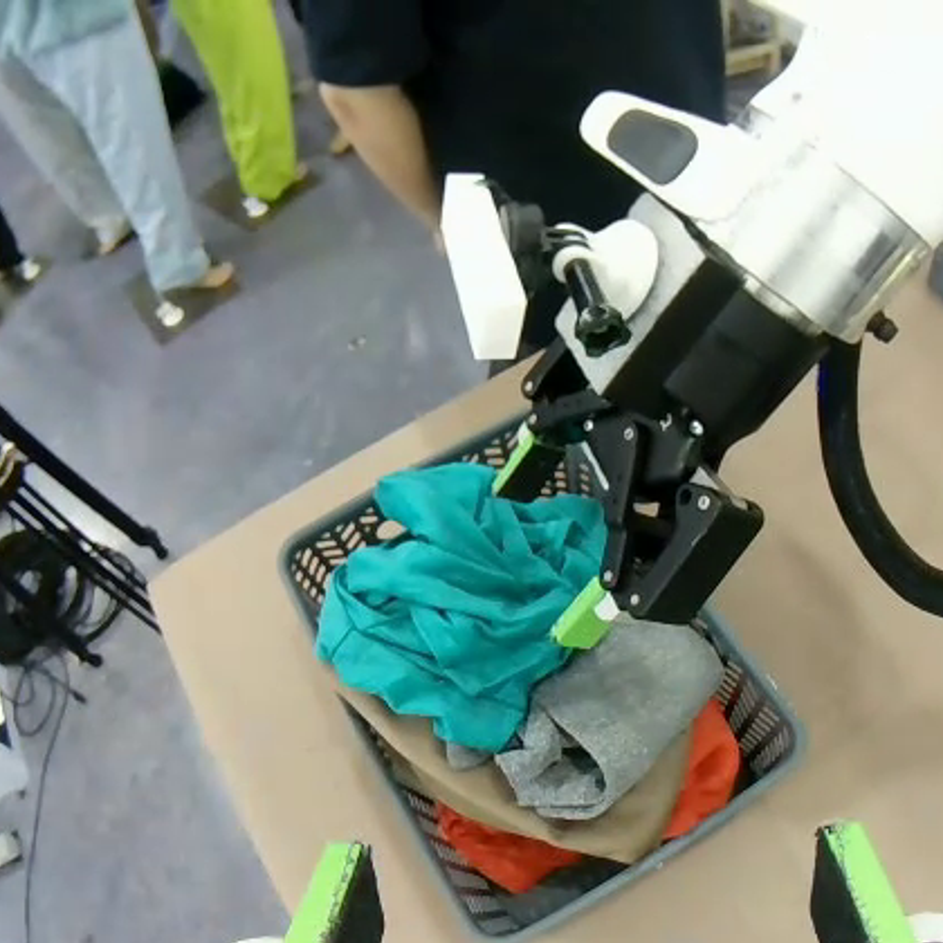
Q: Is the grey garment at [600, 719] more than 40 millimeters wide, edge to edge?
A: Yep.
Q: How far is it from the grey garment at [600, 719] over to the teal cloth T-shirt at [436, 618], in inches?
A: Around 3.9 inches.
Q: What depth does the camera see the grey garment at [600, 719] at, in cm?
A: Approximately 41.5 centimeters.
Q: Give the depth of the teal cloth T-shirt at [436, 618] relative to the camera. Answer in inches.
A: About 15.7 inches.
